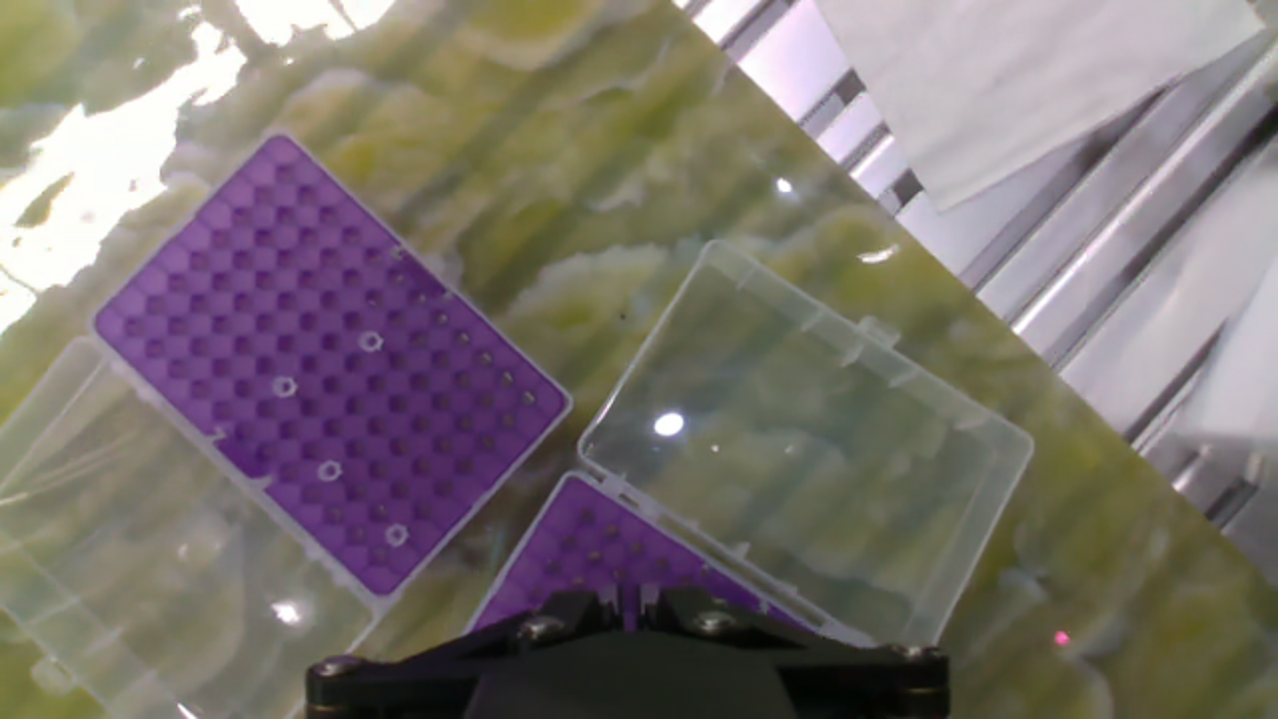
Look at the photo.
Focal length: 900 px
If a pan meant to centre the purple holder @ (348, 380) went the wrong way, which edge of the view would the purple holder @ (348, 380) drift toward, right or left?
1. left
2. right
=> 1. left
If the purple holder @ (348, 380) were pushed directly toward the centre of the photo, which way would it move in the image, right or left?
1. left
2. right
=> 2. right
